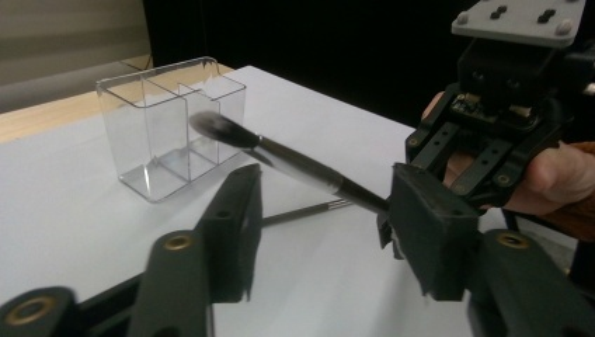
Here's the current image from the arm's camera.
[request] Judge whether the spot at column 246, row 114 lies more than 7.5 in away from the camera. Return a boolean.
[reply] true
[request] What's the range from the camera to the spot at column 498, row 83 (inches)? Just the number.
[reply] 6.8
[request] Along the viewing direction, how far away is the spot at column 514, row 76 (inches)? Just the number.
[reply] 6.4
[request] Depth ordering question: the spot at column 552, row 173 in front of the spot at column 378, row 187 relative to the camera? Return a boolean.
[reply] true
[request] Find the distance between the spot at column 216, row 75 and the camera. (Unit: inches) Just the number.
[reply] 13.2
[request] The spot at column 37, row 96 — depth (inches)? Just the number.
[reply] 48.9
